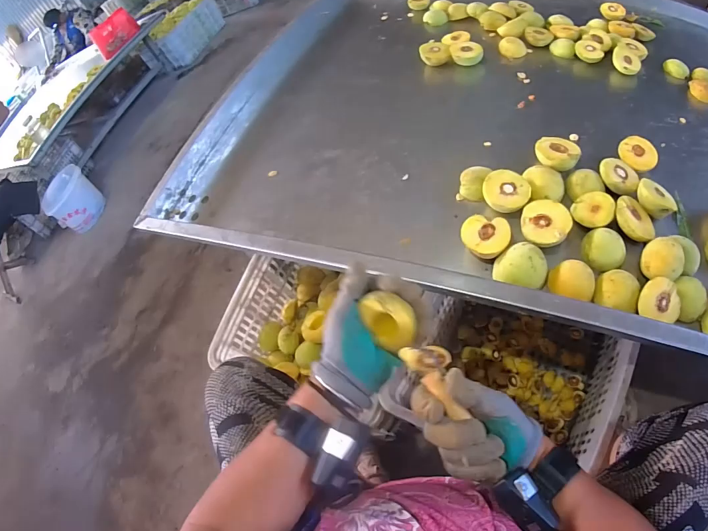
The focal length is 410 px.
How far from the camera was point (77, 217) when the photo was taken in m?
1.550

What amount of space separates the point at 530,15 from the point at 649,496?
0.954 m

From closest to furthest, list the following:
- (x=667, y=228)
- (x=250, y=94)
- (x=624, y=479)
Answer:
1. (x=624, y=479)
2. (x=667, y=228)
3. (x=250, y=94)

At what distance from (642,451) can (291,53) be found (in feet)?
3.680

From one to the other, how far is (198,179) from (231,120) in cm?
17.5

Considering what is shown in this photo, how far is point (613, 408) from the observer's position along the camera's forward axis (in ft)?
1.531

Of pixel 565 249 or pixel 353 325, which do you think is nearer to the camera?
pixel 353 325

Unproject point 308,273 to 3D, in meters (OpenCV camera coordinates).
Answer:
(-0.101, 0.017, 0.893)

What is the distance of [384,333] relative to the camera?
40.4 centimetres

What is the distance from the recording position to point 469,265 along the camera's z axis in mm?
513

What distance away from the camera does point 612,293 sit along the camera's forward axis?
0.409m

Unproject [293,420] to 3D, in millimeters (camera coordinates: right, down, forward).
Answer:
(-59, 143, 360)

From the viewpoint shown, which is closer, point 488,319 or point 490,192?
point 490,192

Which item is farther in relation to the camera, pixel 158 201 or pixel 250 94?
pixel 250 94

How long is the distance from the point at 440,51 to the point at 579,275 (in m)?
0.566

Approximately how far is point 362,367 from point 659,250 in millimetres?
384

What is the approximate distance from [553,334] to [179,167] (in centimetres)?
87.0

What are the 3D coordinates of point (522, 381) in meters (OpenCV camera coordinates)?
(0.337, 0.229, 0.744)

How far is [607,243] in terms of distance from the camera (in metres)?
0.440

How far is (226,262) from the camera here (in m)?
1.219

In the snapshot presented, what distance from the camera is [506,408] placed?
33.0 centimetres

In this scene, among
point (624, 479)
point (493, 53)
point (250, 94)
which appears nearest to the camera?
point (624, 479)

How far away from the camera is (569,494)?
287 mm
